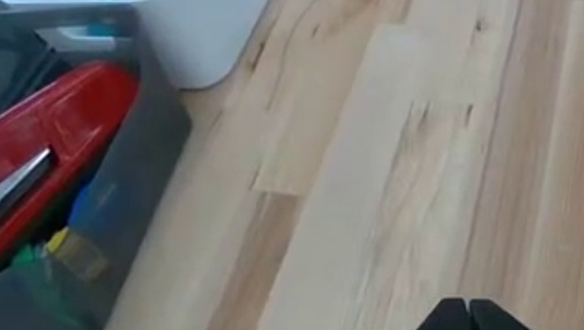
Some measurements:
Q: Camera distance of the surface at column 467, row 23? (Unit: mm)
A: 397 mm.
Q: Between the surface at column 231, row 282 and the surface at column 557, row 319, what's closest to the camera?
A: The surface at column 557, row 319.
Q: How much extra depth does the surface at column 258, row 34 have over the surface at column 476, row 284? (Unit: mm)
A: 180 mm.
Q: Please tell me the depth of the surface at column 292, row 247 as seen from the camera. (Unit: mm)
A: 334 mm.
